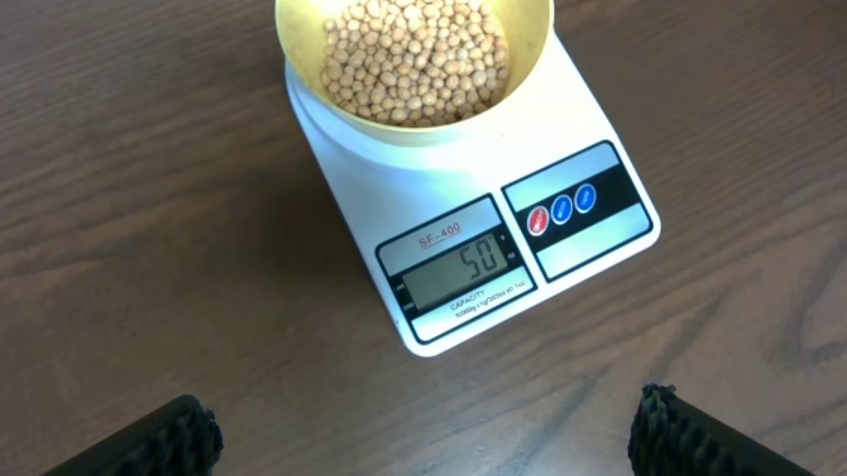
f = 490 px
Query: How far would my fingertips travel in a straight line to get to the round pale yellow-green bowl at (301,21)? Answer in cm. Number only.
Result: 19.4
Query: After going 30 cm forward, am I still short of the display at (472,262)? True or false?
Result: False.
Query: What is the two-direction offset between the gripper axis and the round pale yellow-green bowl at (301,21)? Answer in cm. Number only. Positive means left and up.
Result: (5.7, 7.0)
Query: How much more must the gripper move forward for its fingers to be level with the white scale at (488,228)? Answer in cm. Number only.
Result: 16.1
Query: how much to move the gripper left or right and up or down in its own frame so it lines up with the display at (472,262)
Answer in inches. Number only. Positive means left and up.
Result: (-0.9, -1.6)
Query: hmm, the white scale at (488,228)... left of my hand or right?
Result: right
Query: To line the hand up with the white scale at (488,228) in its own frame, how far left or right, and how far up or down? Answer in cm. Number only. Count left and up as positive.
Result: (-3.2, -2.8)
